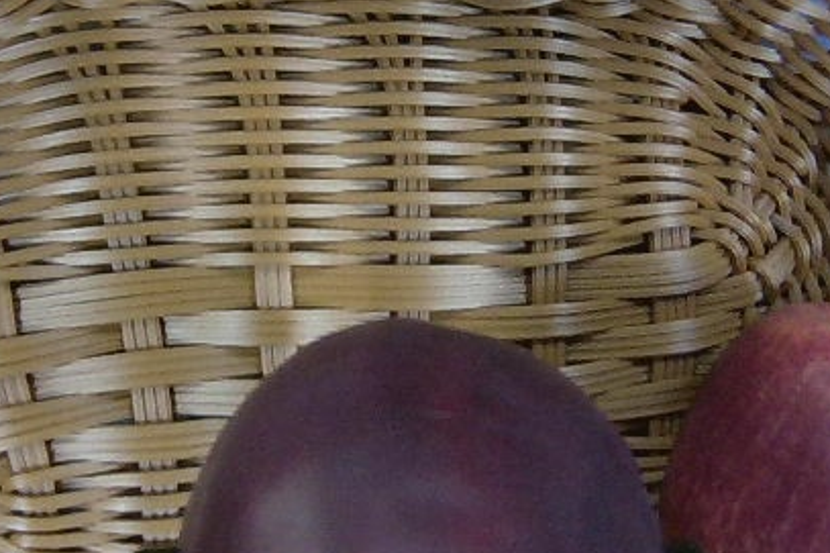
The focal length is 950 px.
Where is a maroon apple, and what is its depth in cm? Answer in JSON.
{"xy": [425, 541], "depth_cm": 11.9}
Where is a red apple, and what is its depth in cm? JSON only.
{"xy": [828, 476], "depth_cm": 18.1}
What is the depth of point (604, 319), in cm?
23.7
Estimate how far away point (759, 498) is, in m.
0.190
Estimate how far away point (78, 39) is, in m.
0.214
